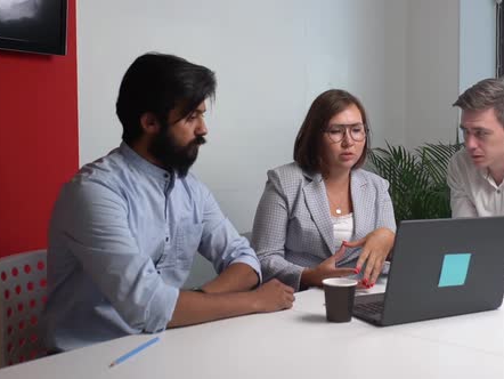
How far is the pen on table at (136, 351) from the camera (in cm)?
129.1
